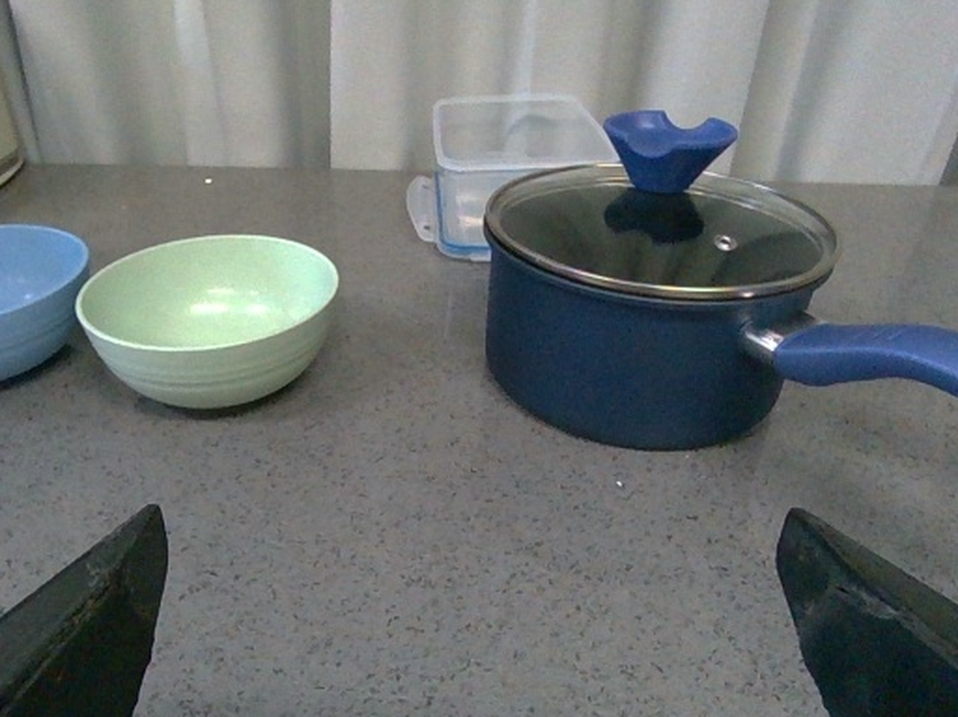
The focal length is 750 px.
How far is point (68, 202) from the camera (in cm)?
67.2
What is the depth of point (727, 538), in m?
0.311
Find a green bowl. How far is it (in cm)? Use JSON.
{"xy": [206, 322], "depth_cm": 44.4}
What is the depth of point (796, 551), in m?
0.096
